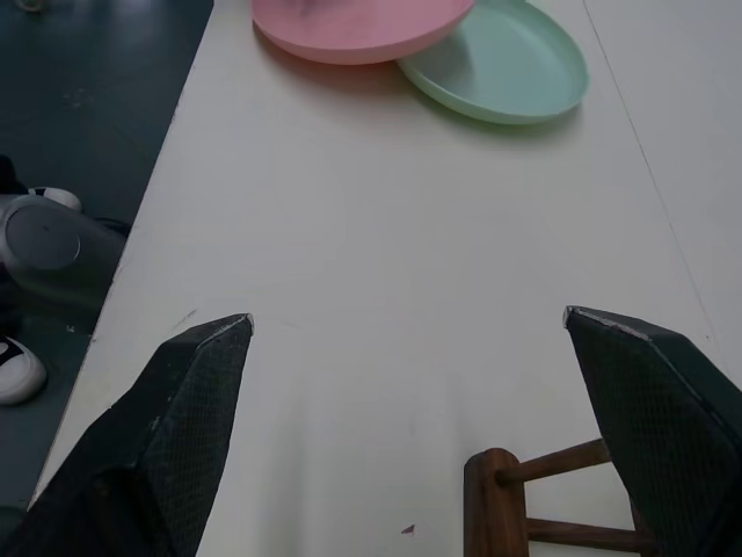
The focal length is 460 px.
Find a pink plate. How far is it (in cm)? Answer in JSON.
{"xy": [331, 31], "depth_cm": 32.4}
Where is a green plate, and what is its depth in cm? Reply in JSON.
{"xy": [508, 66], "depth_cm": 36.9}
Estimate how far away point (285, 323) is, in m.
0.221
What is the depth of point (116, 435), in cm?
6.0
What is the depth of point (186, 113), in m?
0.273
